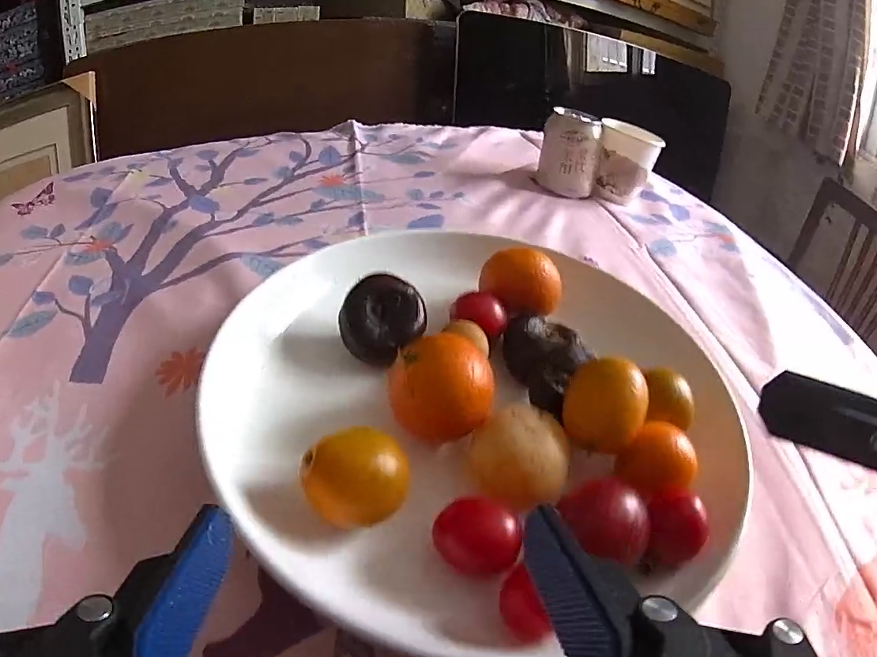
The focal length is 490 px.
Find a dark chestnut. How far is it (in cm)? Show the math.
Position in the image: (381, 312)
Endpoints: (347, 348), (412, 286)
Size in the image = sqrt((412 - 347)^2 + (348 - 286)^2) = 90 px
True size ≈ 4.4 cm
Distance from the camera = focal length * true size / size in the image = 490 * 4.4 / 90 = 24.0 cm
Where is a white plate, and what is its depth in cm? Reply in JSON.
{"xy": [280, 384], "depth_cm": 22.4}
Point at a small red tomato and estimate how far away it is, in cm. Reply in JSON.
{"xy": [477, 537], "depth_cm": 15.5}
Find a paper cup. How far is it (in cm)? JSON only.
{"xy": [626, 152], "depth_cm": 42.0}
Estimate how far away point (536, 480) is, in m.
0.17
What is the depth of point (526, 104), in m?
1.02
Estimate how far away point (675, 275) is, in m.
0.35
